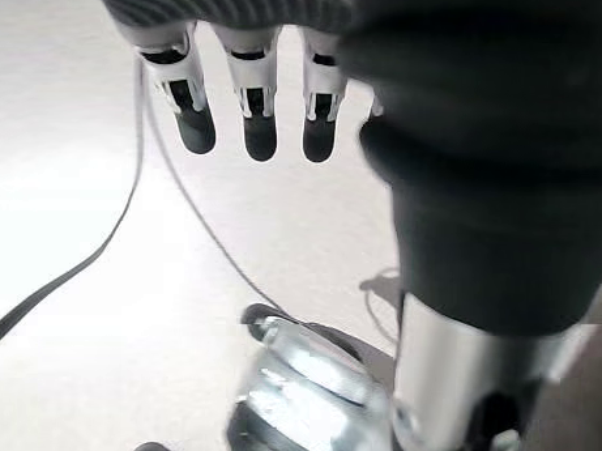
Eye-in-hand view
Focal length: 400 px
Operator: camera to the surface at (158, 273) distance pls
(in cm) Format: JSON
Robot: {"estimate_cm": 61.1}
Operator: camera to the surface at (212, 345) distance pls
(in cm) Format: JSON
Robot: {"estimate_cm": 59.2}
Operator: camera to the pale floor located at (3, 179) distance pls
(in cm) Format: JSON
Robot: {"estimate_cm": 61.9}
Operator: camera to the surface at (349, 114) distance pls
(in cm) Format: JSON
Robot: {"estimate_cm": 74.9}
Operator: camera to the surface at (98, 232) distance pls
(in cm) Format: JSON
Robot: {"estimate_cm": 61.3}
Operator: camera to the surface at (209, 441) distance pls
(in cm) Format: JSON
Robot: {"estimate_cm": 56.2}
